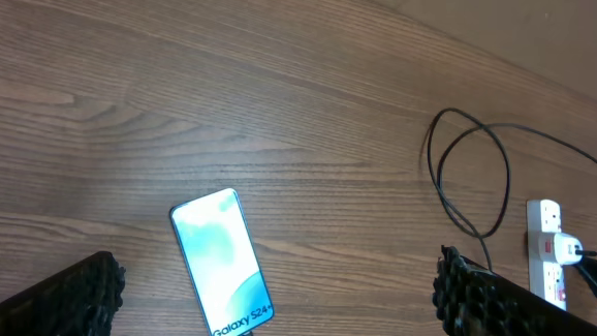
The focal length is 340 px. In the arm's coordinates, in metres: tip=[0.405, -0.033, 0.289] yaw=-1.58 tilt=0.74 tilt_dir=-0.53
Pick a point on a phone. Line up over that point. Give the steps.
Phone: pixel (209, 221)
Spot straight below the gripper: (167, 222)
Offset right in the picture ≈ 0.043 m
Offset up in the picture ≈ 0.001 m
Picture right, in the arm's axes = (cos(yaw), sin(yaw)) = (cos(-1.58), sin(-1.58)) = (-0.009, -1.000)
Picture up, in the arm's axes = (-sin(yaw), cos(yaw)) = (1.000, -0.009)
Move = offset right · picture right + offset up · picture up = 0.043 · (-0.009, -1.000) + 0.001 · (1.000, -0.009) = (0.001, -0.043) m
Target = tip + move = (0.405, -0.033) + (0.001, -0.043) = (0.406, -0.076) m
Length of the move = √(0.001² + (-0.043)²) = 0.043 m
Lined up to begin with (within 0.02 m)? 0.043 ≥ 0.02, so no
